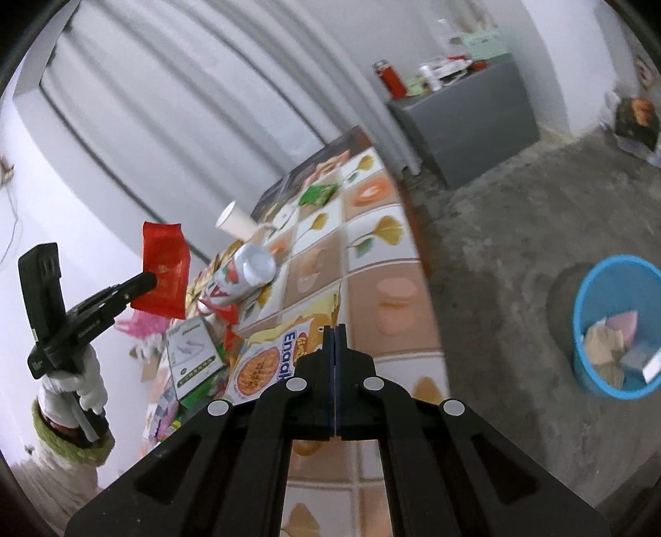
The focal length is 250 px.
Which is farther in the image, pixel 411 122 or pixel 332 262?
pixel 411 122

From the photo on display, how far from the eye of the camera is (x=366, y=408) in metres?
0.07

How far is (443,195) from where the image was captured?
96.8 centimetres

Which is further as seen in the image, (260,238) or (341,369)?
(260,238)

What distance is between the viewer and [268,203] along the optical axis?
2.979 feet

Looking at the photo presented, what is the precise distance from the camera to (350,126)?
96.7cm

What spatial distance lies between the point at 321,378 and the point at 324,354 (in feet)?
0.05

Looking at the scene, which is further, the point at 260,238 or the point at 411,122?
the point at 411,122

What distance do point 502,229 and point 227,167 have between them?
3.941 feet

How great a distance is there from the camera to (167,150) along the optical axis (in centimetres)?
94.2

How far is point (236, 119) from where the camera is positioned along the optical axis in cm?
94.4

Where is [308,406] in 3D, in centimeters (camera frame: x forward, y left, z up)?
(7.3, 1.0, -4.3)

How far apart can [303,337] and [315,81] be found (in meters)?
1.05

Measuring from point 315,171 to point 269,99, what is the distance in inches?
17.22

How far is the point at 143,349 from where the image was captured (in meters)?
1.04

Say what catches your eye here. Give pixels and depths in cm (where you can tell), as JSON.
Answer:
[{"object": "blue bin", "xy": [620, 326]}, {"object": "Enaak packet", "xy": [269, 364], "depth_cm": 15.5}]

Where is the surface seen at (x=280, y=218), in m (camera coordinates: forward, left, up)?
(0.480, 0.113, 0.105)

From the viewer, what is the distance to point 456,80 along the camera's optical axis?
0.65 m
